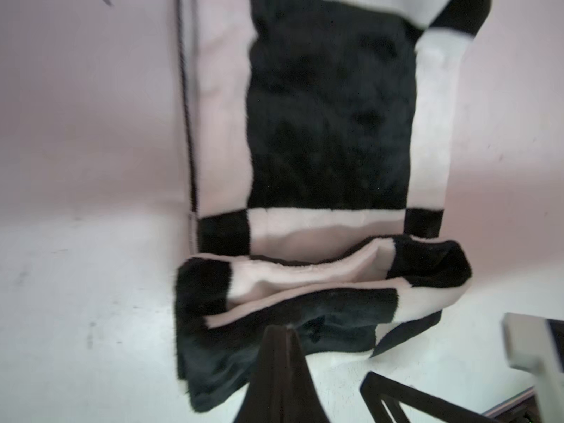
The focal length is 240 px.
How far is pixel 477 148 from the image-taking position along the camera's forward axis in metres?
0.255

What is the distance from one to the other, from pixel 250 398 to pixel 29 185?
164mm

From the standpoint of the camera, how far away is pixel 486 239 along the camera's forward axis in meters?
0.280

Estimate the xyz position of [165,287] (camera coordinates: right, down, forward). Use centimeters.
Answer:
(-8.1, 4.9, 16.4)

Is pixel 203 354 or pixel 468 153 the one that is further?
pixel 468 153

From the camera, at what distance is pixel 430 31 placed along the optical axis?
197mm

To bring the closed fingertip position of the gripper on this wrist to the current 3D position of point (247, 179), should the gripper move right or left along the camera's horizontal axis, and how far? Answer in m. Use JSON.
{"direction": "left", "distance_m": 0.022}

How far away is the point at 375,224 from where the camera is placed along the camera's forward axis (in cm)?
20.7

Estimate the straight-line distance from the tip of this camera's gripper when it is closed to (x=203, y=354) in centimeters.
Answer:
5.1

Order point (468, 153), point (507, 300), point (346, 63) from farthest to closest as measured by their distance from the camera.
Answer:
point (507, 300), point (468, 153), point (346, 63)

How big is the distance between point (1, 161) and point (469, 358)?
466 mm

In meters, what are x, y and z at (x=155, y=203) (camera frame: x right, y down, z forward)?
(-0.084, -0.005, 0.156)

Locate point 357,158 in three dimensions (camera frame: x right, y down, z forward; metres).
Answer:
(0.062, -0.040, 0.192)

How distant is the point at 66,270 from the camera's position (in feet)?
0.470

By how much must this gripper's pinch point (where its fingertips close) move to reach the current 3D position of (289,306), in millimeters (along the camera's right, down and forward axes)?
(5, 4, 46)

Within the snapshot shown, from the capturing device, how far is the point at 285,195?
17.5 centimetres

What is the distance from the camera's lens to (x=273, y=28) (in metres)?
0.160

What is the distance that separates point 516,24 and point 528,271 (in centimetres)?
28.2

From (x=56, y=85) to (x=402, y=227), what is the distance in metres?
0.265

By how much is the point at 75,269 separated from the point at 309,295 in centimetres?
14.6

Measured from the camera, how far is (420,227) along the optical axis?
0.222 m

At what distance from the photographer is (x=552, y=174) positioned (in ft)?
1.022

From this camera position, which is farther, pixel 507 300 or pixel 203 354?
pixel 507 300

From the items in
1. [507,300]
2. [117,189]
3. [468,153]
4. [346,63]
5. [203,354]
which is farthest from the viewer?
[507,300]

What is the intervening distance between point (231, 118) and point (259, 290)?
10.5 centimetres

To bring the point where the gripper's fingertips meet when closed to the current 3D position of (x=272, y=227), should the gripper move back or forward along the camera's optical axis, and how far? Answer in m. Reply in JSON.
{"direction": "forward", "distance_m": 0.079}

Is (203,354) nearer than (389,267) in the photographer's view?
Yes
